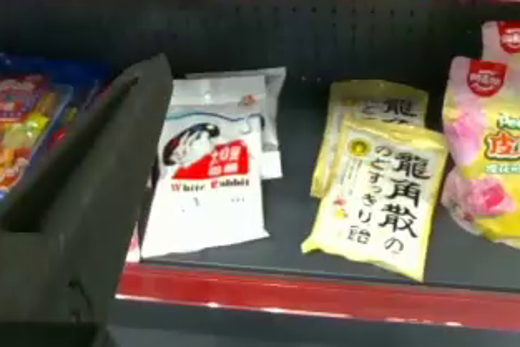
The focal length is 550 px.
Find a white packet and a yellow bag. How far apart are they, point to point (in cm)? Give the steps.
White packet: at (206, 211), depth ≈ 60.7 cm
Yellow bag: at (379, 201), depth ≈ 61.4 cm
Gap in the image plane ≈ 19.3 cm
Depth gap = 61.4 - 60.7 = 0.7 cm
Total distance = √(gap in the image plane² + depth gap²) = √(19.3² + 0.7²) = 19.3 cm
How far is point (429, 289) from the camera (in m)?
0.57
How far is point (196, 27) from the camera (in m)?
0.72
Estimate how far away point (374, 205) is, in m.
0.61
